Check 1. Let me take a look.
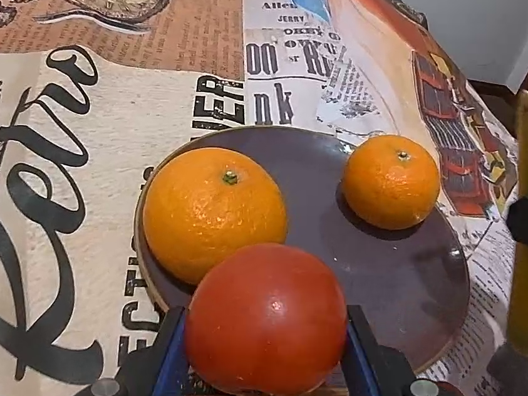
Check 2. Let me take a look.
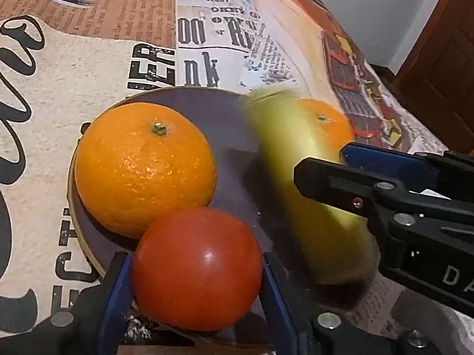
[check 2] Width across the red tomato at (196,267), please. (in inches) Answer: I'd say 1.8 inches.
